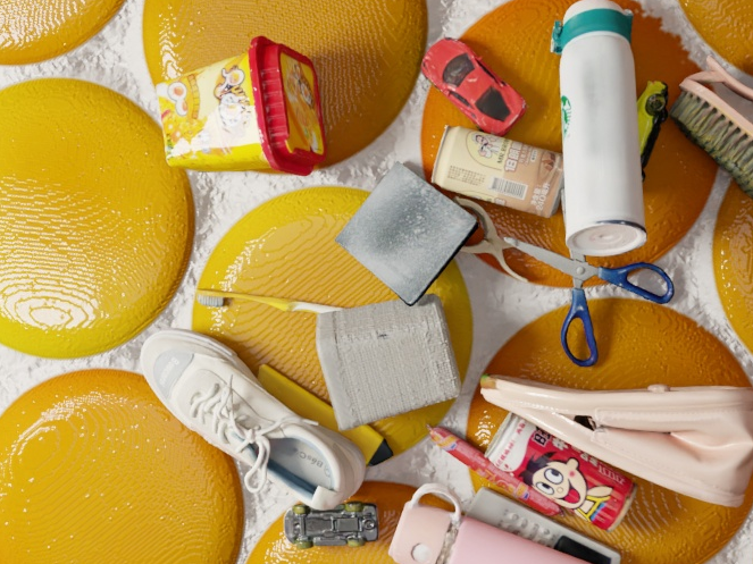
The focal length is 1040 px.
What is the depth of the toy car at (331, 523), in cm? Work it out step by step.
Endpoints: (283, 526), (379, 522)
Real span ≈ 9.0 cm
Apparent span = √((379 − 283)² + (526 − 522)²) = 96 px
Distance from the camera = focal length × real span ÷ apparent span = 1040 × 9.0 ÷ 96 = 97.5 cm
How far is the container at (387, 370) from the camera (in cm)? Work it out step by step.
Endpoints: (322, 374), (451, 342)
Real span ≈ 12.0 cm
Apparent span = √((451 − 322)² + (374 − 342)²) = 133 px
Distance from the camera = focal length × real span ÷ apparent span = 1040 × 12.0 ÷ 133 = 93.8 cm
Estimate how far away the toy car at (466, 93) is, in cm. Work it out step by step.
Endpoints: (430, 46), (513, 125)
Real span ≈ 10.5 cm
Apparent span = √((513 − 430)² + (125 − 46)²) = 115 px
Distance from the camera = focal length × real span ÷ apparent span = 1040 × 10.5 ÷ 115 = 95.0 cm
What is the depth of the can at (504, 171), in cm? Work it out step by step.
Endpoints: (437, 154), (560, 187)
Real span ≈ 11.6 cm
Apparent span = √((560 − 437)² + (187 − 154)²) = 127 px
Distance from the camera = focal length × real span ÷ apparent span = 1040 × 11.6 ÷ 127 = 95.0 cm
